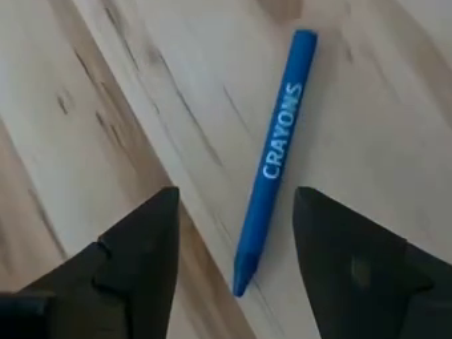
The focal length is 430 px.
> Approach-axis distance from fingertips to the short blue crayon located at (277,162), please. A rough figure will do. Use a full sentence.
The axial distance from the jaws to the short blue crayon located at (277,162) is 31 mm.
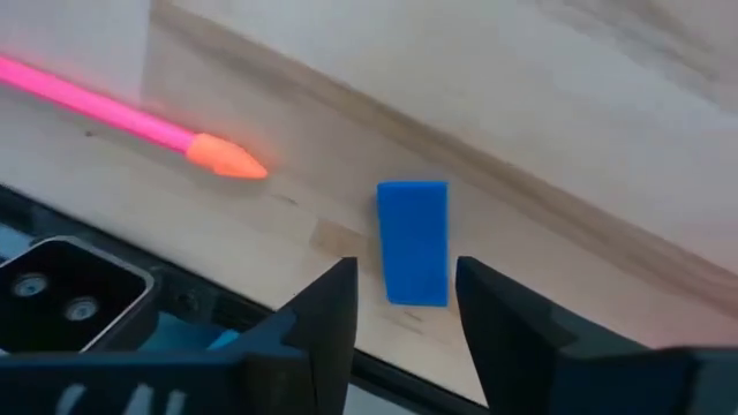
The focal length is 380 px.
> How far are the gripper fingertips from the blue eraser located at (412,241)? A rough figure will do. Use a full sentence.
The blue eraser located at (412,241) lies roughly 16 mm from the fingertips.
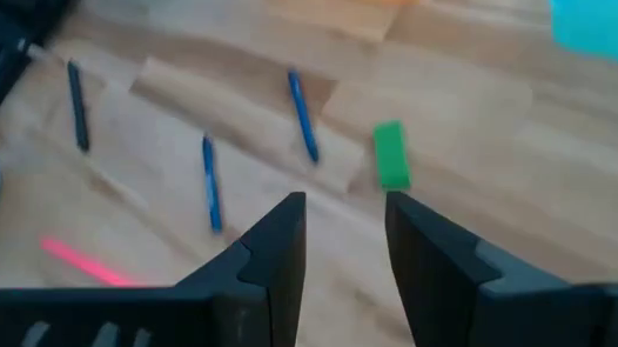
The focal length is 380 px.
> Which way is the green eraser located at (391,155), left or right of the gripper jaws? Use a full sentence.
Measured against the claw, the green eraser located at (391,155) lies right.
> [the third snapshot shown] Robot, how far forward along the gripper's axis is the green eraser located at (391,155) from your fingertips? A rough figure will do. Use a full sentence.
The axial distance from the jaws to the green eraser located at (391,155) is 152 mm.
